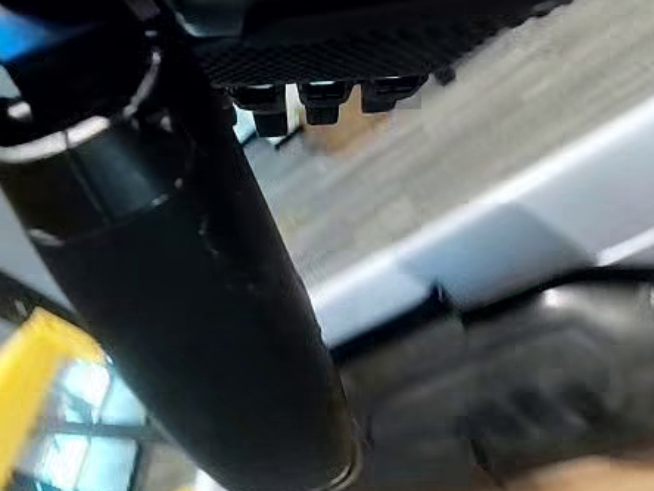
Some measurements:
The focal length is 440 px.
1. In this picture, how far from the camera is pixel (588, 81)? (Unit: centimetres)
Around 105 cm
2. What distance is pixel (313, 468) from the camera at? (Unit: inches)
Around 3 in
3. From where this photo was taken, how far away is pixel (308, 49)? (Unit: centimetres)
Around 7 cm
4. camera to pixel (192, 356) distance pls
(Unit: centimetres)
Around 7 cm
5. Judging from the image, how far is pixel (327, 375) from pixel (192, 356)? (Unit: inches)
Around 1 in
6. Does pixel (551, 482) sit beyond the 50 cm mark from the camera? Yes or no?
No
